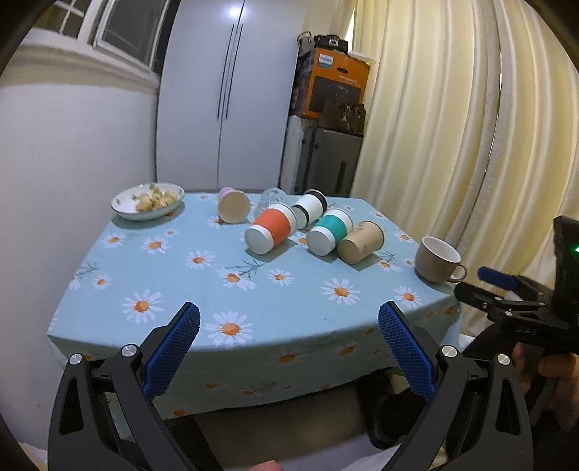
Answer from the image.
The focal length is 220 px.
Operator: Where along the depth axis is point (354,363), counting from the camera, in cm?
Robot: roughly 37.3 cm
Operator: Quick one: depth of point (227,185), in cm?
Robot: roughly 171.1 cm
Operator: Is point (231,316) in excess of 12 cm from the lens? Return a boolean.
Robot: true
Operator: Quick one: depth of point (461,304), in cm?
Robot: roughly 40.3 cm
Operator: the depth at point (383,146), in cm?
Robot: roughly 120.7 cm
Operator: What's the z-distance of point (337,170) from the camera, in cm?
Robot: roughly 136.0 cm
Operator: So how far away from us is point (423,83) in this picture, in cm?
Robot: roughly 85.0 cm
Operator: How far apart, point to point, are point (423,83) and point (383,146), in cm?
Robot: roughly 49.3 cm
